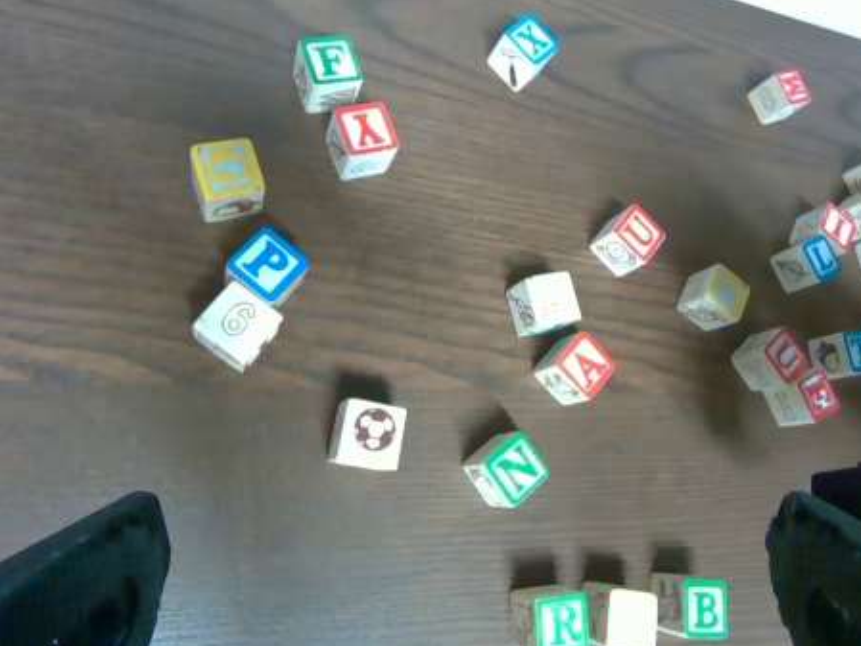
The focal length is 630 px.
Measured sideways from the fingers, the position of the white-faced cube near [238, 321] is 0.106 meters left.
Measured at the fingertips, my distance to the pale block near [371, 422] is 0.215 meters.
In the gripper's forward direction, the gap from the tips to the white-faced cube near [238, 321] measures 0.191 meters.
The gripper's remaining advance to be level with the yellow block near [225, 167] is 0.240 meters.
Taken left-right from the claw, the yellow block near [225, 167] is located 0.119 meters left.
